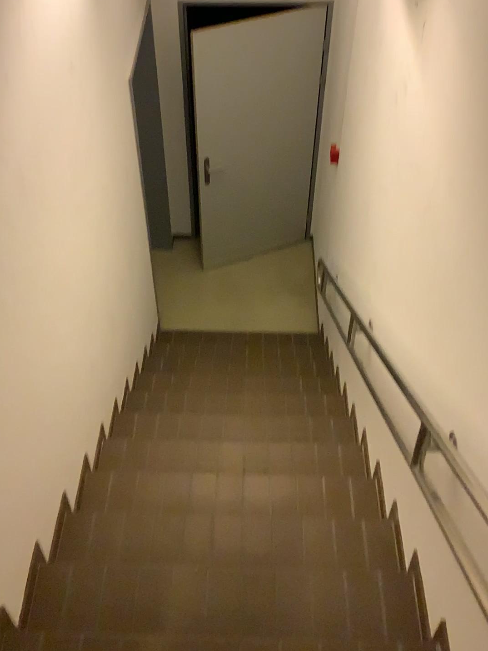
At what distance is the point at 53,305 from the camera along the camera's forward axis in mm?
2413

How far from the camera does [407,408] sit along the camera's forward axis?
2.41 metres

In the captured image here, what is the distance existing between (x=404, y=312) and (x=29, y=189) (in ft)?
4.22

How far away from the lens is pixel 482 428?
63.7 inches

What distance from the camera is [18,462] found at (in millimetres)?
2100

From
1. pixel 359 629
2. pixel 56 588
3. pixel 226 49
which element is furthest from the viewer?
pixel 226 49

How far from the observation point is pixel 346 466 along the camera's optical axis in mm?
3220

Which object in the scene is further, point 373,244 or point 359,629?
point 373,244

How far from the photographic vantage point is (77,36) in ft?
8.86

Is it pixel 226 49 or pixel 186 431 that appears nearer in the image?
pixel 186 431

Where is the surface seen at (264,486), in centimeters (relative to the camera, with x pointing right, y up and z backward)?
(8, -65, -298)

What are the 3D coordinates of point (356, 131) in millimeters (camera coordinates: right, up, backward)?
(565, 972, -3585)

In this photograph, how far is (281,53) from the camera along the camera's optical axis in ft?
15.5

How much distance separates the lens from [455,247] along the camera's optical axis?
1841mm

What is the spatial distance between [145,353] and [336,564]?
101 inches

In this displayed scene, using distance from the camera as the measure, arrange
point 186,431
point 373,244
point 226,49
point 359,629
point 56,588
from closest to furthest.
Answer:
point 359,629 → point 56,588 → point 373,244 → point 186,431 → point 226,49

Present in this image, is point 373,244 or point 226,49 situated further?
point 226,49

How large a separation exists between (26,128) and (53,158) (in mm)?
305

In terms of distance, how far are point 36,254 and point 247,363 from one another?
256 centimetres

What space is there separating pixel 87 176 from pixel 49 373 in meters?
0.91

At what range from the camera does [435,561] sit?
79.1 inches

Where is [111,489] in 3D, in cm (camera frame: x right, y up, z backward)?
(-54, -67, -296)

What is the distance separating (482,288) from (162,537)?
1.47m
